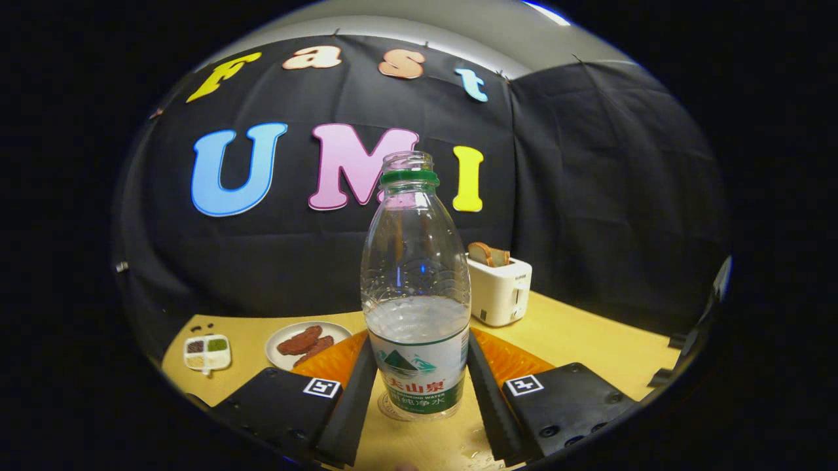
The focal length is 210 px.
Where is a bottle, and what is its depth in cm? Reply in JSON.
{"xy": [417, 294], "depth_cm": 10.1}
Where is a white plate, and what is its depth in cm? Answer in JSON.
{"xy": [279, 340], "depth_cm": 34.7}
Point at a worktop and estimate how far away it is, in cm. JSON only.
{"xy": [590, 347], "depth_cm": 31.0}
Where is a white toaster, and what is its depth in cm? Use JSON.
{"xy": [501, 292], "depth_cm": 43.5}
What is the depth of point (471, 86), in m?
0.789
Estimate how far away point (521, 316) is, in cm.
46.9
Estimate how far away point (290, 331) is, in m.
0.390
